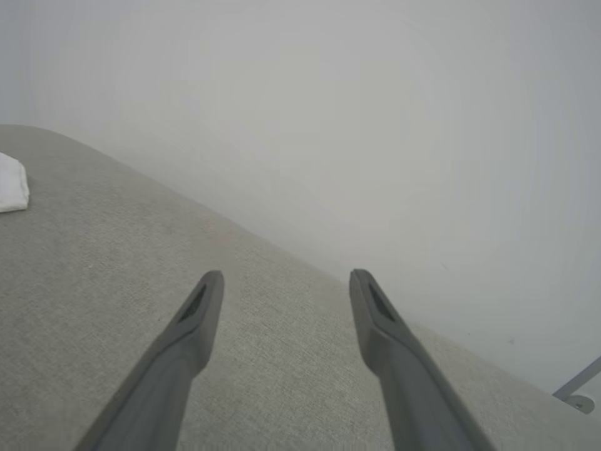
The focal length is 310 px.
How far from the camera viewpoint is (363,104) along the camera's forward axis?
1.338 ft

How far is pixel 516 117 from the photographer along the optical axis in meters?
0.361

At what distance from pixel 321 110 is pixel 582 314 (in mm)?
438

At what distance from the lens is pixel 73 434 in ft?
0.491

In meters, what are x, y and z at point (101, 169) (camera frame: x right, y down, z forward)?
(-0.271, -0.076, 0.399)

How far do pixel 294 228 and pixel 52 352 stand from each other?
370 millimetres

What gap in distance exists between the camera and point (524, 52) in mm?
337

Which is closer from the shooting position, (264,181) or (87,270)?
(87,270)

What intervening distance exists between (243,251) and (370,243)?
0.216m

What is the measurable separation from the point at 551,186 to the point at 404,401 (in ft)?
1.381

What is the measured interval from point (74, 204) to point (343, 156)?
0.338m

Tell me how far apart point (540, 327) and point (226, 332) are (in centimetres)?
44.5

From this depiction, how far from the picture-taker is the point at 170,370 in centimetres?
6.9

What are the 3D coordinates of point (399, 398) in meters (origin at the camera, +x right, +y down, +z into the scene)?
(0.021, 0.037, 0.067)

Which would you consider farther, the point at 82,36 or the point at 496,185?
the point at 82,36

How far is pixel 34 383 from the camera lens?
16.2 cm

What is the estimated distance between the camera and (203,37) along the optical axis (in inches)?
17.41

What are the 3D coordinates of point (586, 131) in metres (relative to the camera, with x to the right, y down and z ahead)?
(0.312, -0.102, 0.344)

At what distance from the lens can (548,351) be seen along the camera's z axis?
1.471 feet

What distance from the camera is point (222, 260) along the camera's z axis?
314 millimetres

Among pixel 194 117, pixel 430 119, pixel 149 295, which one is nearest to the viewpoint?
pixel 149 295

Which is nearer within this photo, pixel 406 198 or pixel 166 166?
pixel 406 198

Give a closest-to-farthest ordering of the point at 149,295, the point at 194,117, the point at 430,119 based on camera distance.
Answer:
the point at 149,295 < the point at 430,119 < the point at 194,117
